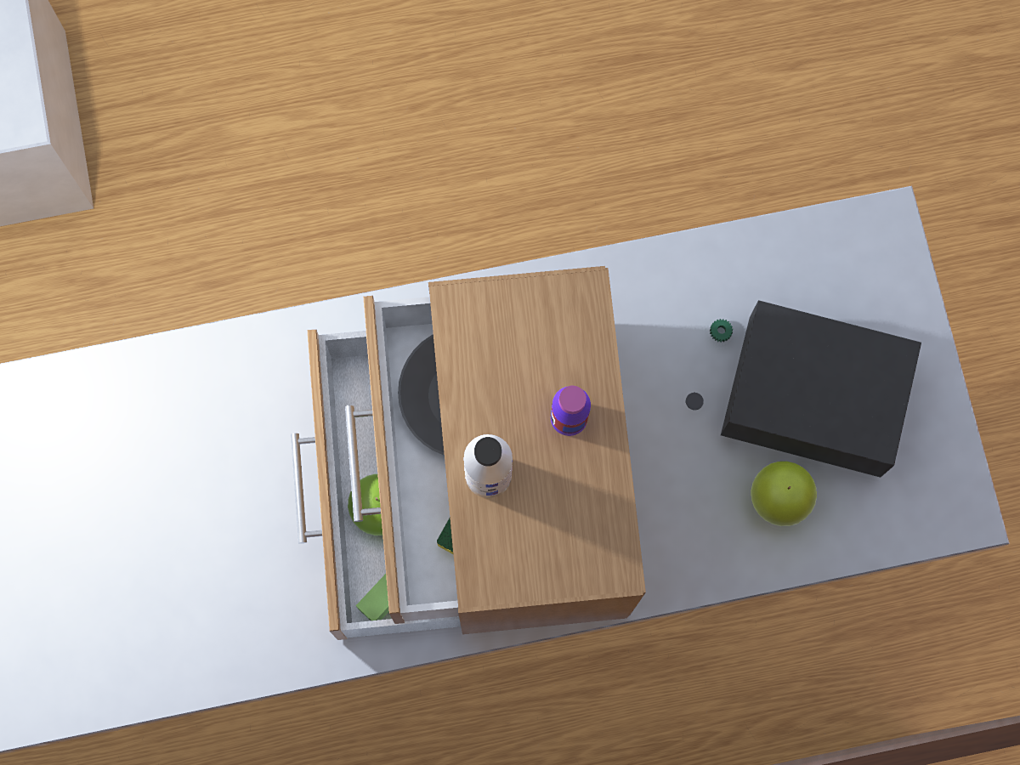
Please tell me the depth of the gear at (718, 335) as seen from the camera.
Answer: 238 cm
Please tell me the depth of pixel (722, 750) as seen from the camera.
Answer: 309 cm
Please tell me the depth of the bottle at (488, 466) as seen from the camera.
Answer: 195 cm
Please tell me the depth of the box at (821, 389) as seen from the camera.
Answer: 228 cm
Please tell me the depth of the coin at (694, 401) as seen from the camera.
Answer: 236 cm
Please tell me the depth of pixel (368, 396) as seen from the camera.
Answer: 236 cm
Camera-to-pixel (240, 348) range?
Answer: 238 cm
